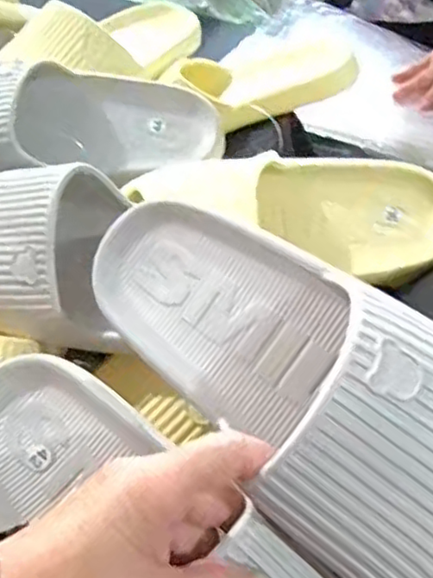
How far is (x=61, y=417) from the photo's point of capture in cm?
36.2

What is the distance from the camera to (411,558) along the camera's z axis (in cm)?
27.1

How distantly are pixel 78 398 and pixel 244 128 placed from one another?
0.326 meters

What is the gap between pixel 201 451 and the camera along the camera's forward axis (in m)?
0.260

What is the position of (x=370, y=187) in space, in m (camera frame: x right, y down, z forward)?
(0.105, -0.070, 0.476)

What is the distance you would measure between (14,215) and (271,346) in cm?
19.0

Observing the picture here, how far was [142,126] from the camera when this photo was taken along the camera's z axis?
0.532 meters

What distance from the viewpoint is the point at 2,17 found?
2.190ft

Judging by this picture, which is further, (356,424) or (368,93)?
(368,93)

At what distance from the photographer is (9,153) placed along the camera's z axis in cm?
46.6

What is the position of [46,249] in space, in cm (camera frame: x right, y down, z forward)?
(-10.0, -2.3, 39.4)

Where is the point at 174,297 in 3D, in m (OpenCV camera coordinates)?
(-0.022, 0.004, 0.354)

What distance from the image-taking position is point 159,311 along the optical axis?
35.4cm

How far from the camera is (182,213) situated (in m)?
0.361

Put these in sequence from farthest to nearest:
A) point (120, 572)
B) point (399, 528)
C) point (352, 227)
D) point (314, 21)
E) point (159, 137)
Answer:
1. point (314, 21)
2. point (159, 137)
3. point (352, 227)
4. point (399, 528)
5. point (120, 572)

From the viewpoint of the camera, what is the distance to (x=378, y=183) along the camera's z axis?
476 mm

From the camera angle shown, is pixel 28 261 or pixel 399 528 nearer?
pixel 399 528

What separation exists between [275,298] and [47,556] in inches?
6.21

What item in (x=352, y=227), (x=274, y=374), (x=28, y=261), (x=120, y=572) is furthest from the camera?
(x=352, y=227)

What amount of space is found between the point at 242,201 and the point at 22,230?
5.49 inches

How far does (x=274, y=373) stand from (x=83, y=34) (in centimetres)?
38.7

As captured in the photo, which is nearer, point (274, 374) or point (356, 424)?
point (356, 424)

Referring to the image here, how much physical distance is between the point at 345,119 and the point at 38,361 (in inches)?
20.04
